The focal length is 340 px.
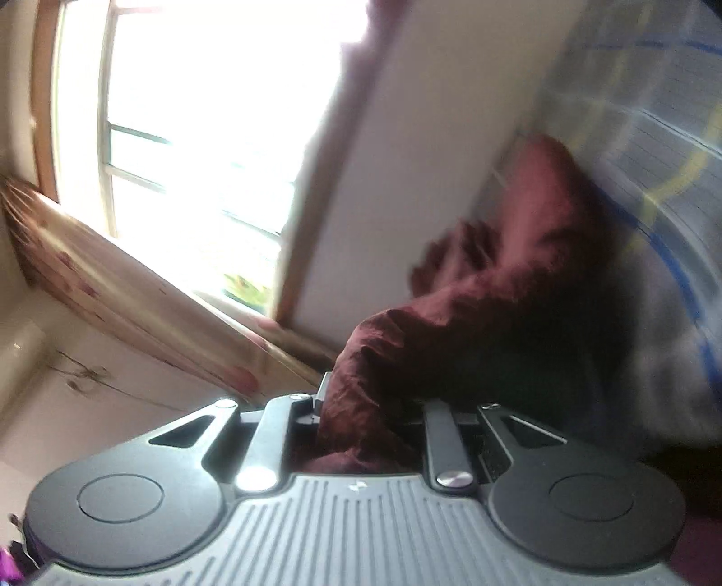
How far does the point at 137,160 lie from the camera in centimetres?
104.7

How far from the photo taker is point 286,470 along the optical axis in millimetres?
61

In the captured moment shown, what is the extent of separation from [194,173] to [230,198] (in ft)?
0.604

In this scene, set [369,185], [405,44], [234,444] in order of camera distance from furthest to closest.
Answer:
[369,185], [405,44], [234,444]

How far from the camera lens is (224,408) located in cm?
8.3

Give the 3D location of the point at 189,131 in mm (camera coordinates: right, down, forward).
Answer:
(-597, -602, 898)

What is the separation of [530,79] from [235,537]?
0.824 meters

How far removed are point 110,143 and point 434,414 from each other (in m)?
1.681

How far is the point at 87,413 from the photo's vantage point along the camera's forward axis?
0.886 m

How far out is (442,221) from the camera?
0.831m

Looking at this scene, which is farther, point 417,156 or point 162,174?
point 162,174

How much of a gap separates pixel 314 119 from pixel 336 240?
35.6cm

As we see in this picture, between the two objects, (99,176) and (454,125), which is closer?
(454,125)

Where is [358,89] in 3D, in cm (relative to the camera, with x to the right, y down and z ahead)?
(-2.0, -52.4, 67.4)

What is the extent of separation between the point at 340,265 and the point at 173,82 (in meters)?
0.873

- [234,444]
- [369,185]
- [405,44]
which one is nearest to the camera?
[234,444]

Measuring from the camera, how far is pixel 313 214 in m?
0.928

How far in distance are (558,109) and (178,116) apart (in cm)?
111.4

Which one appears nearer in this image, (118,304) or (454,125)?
(454,125)

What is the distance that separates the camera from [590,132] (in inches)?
11.61

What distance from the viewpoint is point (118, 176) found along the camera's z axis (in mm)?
1122

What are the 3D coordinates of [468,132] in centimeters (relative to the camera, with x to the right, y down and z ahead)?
(23.4, -40.7, 66.7)

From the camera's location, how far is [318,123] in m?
0.755
